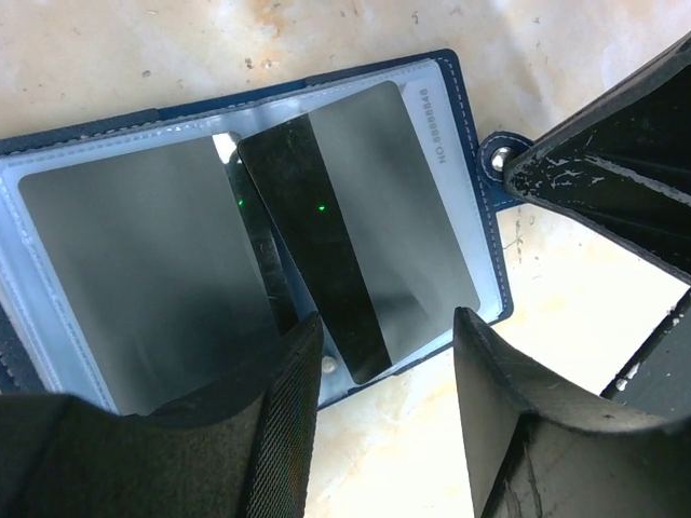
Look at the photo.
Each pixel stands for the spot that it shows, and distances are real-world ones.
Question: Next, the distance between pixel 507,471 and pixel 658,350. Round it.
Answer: 19 cm

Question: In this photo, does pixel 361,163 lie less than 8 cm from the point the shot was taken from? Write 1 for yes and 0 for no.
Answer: 0

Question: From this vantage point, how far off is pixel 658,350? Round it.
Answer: 22 cm

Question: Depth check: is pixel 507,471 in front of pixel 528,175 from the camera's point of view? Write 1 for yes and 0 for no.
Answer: 1

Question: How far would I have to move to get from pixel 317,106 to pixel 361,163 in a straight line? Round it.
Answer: 2 cm

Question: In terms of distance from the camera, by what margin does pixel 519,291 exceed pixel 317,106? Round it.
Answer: 4 cm

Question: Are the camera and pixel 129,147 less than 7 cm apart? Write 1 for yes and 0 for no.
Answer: 0

